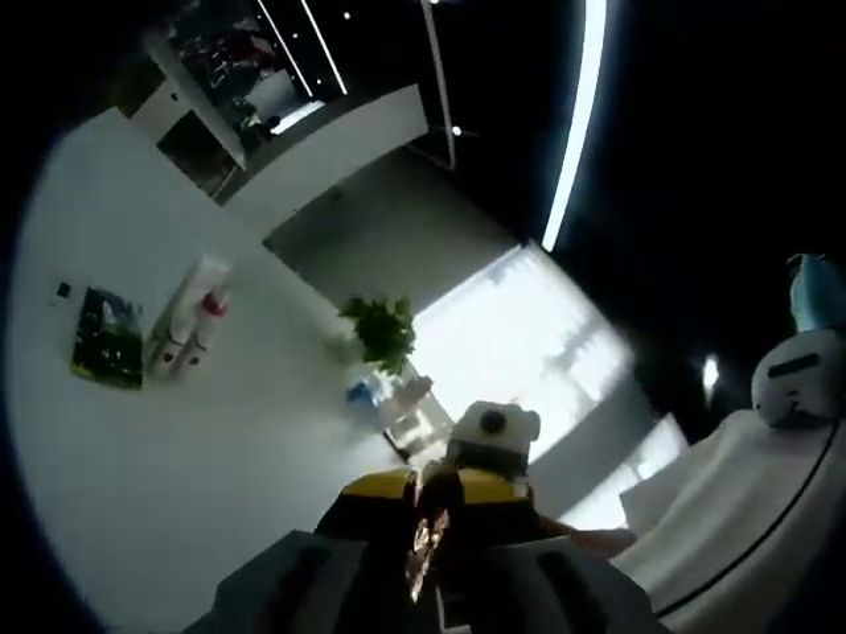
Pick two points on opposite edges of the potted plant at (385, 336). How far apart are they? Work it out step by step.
True size ≈ 25.5 cm
Endpoints: (356, 336), (414, 336)
Size in the image = 414 − 356 = 58 px
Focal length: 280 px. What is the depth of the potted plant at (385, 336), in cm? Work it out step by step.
Distance from the camera = focal length × true size / size in the image = 280 × 25.5 / 58 = 123.1 cm
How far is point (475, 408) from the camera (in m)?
0.255
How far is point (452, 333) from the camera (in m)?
2.573
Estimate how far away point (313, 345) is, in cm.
94.4
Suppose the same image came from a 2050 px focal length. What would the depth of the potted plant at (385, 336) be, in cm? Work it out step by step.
Distance from the camera = focal length × true size / size in the image = 2050 × 25.5 / 58 = 901.3 cm
